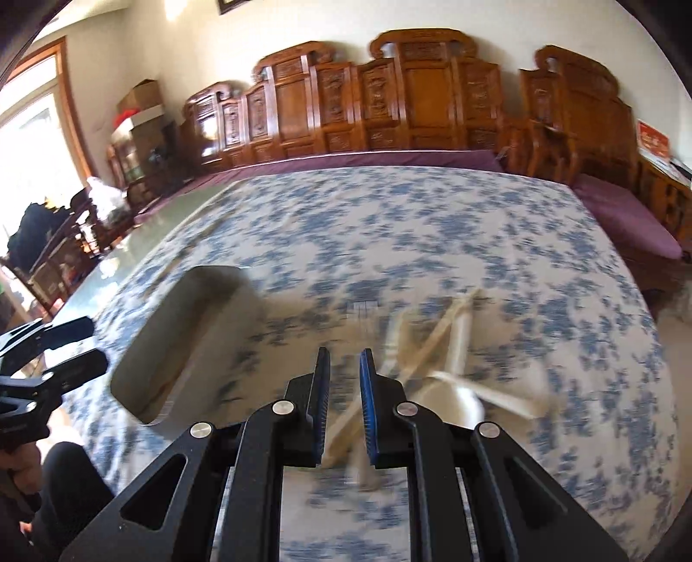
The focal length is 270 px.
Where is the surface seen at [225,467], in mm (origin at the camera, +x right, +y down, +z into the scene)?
(-35, 52, 60)

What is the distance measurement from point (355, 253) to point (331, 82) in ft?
3.993

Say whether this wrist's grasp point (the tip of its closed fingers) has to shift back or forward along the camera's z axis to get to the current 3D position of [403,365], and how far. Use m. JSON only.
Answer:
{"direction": "forward", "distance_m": 0.085}

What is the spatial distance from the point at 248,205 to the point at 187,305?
35.4 cm

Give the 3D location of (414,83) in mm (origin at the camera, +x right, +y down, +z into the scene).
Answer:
(325, -964, 923)

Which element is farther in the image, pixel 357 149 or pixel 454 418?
pixel 357 149

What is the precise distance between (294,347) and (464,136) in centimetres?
120.3

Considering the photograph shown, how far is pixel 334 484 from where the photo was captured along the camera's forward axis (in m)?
0.164

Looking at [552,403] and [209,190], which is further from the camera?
[209,190]

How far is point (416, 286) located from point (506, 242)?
169 millimetres

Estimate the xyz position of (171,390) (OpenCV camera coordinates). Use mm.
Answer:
(-200, 114, 246)

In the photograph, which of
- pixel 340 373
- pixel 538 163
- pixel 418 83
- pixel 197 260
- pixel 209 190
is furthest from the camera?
pixel 418 83

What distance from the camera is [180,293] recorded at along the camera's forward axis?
1.017ft

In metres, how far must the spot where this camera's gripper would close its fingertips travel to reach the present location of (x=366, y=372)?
0.027

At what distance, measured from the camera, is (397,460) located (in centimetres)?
6.5

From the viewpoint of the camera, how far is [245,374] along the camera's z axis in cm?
25.3

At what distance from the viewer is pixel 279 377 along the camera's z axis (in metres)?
0.244

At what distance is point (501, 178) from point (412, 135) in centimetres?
73.6

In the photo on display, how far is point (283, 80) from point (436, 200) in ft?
4.253

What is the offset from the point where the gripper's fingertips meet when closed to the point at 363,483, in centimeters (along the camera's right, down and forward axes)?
(1.3, 10.8, 3.3)

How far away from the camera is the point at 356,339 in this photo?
264mm

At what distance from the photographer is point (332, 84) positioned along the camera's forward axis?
105.1 cm

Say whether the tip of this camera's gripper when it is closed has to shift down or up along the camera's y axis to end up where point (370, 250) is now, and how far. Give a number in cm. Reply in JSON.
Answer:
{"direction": "up", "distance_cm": 9.4}

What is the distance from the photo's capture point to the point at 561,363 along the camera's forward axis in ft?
0.623

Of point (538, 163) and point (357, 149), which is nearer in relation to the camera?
point (538, 163)

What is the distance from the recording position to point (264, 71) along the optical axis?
1088 millimetres

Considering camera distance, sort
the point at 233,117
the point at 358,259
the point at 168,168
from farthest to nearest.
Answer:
1. the point at 168,168
2. the point at 233,117
3. the point at 358,259
